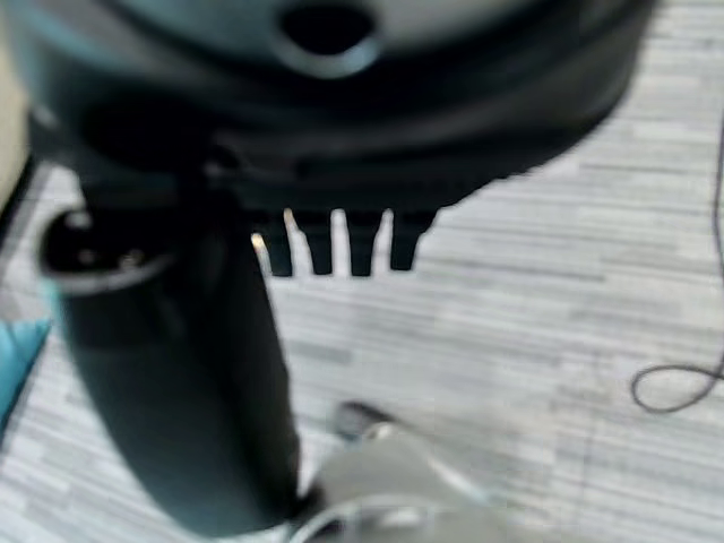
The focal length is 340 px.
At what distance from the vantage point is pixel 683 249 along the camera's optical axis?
2.041 feet

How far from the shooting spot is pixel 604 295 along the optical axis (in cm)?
62.8

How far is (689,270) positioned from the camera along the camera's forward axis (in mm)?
612

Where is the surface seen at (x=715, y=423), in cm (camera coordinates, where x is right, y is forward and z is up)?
(57.9, 54.8, -23.0)

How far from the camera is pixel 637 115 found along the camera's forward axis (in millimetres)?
696

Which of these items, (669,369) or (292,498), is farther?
(669,369)

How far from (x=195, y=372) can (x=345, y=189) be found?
48 millimetres

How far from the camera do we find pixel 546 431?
0.591m

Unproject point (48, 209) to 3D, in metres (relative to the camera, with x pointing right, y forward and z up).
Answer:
(-0.831, 0.902, 0.194)

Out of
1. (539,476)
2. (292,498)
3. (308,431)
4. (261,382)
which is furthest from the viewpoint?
(308,431)

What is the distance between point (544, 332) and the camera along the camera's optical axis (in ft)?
2.066

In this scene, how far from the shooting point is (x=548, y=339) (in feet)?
2.052

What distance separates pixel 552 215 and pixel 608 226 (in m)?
0.100

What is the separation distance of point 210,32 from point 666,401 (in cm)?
78.3

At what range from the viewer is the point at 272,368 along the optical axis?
87 mm

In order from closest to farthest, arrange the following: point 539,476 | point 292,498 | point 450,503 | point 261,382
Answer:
1. point 261,382
2. point 292,498
3. point 450,503
4. point 539,476

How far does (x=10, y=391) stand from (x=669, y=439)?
1.291m

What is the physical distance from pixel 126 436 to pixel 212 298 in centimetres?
3.5

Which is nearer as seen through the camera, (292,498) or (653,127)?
(292,498)

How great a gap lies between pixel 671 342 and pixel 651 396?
102 mm

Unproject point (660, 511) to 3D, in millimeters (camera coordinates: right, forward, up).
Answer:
(476, 535, -365)

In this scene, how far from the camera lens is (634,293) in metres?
0.620

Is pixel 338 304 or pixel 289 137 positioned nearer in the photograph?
pixel 289 137
